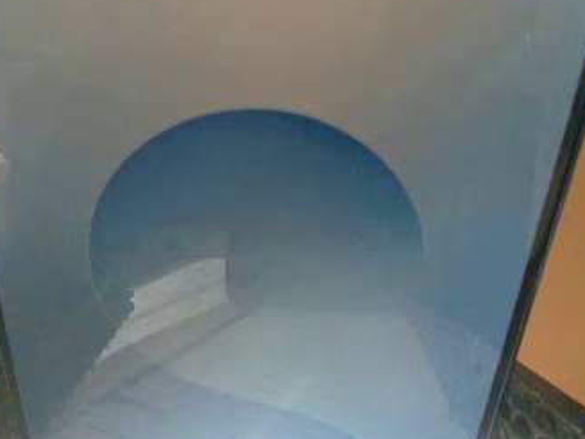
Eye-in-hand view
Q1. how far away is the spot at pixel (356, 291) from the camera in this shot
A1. 7.9 cm

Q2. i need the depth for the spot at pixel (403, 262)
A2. 7.6 cm

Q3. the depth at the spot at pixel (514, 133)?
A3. 6.8 cm

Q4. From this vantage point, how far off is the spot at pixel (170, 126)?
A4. 6.7 cm

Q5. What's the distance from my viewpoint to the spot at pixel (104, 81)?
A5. 6.5 cm

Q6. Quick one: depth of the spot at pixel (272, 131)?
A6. 6.8 cm

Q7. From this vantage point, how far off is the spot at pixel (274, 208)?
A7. 7.2 cm

